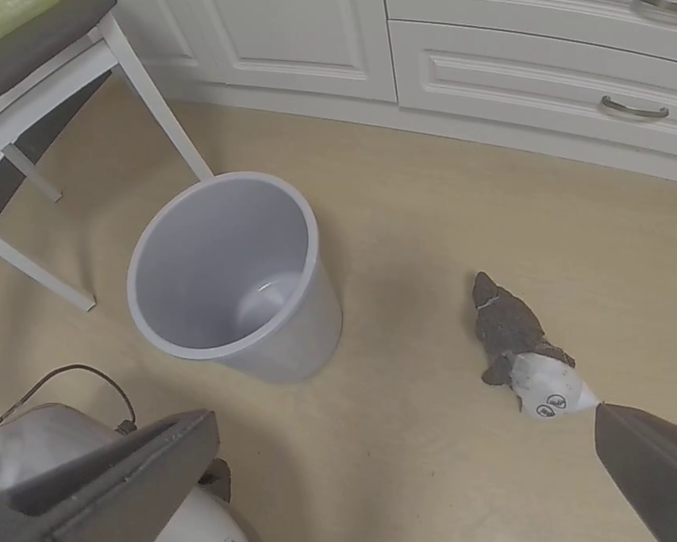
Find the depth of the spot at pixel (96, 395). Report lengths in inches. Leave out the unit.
27
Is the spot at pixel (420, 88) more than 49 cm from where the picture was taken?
yes
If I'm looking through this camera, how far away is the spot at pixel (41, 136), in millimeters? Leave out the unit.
1019
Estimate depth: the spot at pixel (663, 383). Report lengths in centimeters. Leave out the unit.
48
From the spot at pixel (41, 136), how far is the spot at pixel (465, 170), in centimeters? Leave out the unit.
116
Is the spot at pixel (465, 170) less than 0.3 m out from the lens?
no
